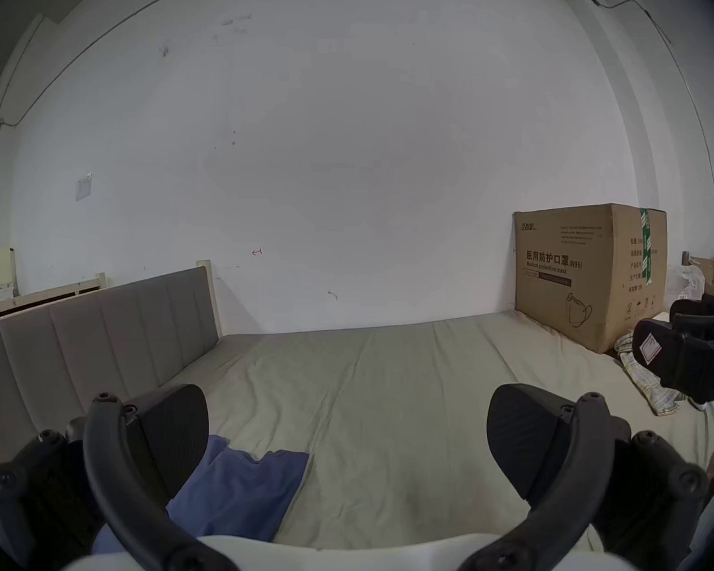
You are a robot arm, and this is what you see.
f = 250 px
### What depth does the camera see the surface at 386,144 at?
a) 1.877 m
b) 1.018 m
b) 1.018 m

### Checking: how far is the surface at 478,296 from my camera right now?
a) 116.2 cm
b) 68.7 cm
a) 116.2 cm

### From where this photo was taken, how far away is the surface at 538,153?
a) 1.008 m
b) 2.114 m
a) 1.008 m

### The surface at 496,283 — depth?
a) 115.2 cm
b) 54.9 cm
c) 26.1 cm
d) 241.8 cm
a) 115.2 cm

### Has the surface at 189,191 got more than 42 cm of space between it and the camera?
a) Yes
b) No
a) Yes

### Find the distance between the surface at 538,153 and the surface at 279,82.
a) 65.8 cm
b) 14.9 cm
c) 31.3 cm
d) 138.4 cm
d) 138.4 cm

